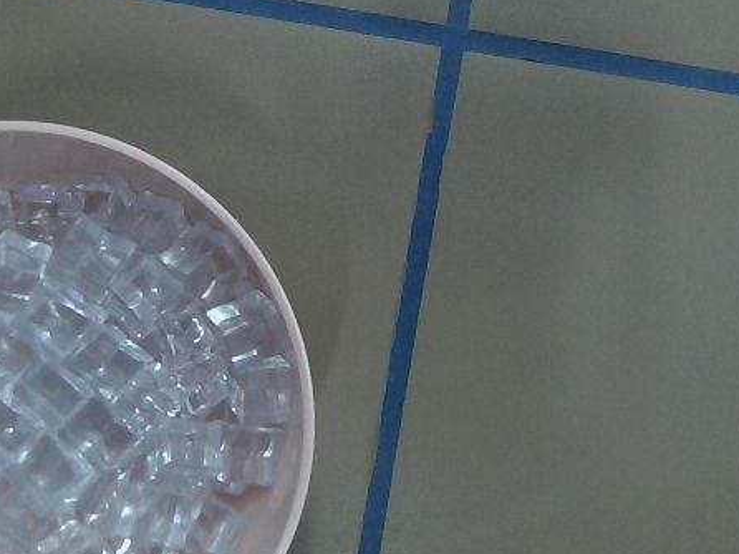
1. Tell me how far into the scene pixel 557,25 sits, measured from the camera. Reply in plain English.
I'd say 345 mm.
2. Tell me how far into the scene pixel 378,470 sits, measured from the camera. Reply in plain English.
I'd say 356 mm.
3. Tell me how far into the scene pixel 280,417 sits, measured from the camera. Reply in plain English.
I'd say 304 mm.
